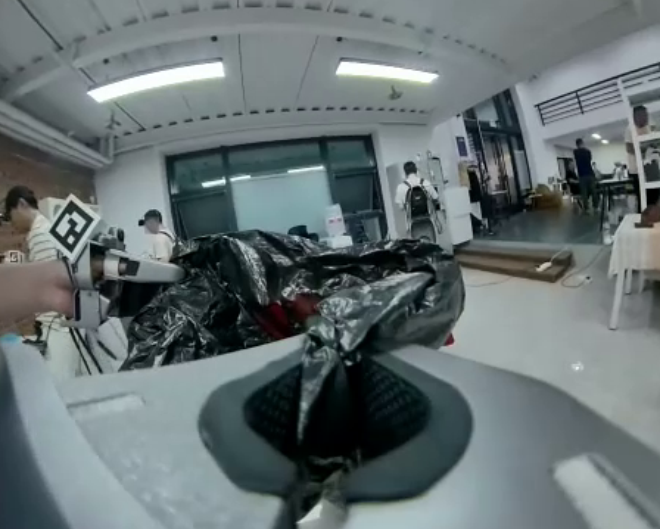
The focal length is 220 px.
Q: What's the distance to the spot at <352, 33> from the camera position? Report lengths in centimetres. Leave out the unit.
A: 125.2
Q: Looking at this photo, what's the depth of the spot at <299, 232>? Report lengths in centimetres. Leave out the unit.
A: 280.7
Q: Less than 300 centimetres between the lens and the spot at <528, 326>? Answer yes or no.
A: Yes.
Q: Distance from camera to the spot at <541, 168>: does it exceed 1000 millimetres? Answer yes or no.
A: Yes.
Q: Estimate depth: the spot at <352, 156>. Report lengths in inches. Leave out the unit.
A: 145.1
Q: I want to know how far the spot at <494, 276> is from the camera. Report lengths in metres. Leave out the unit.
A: 2.674
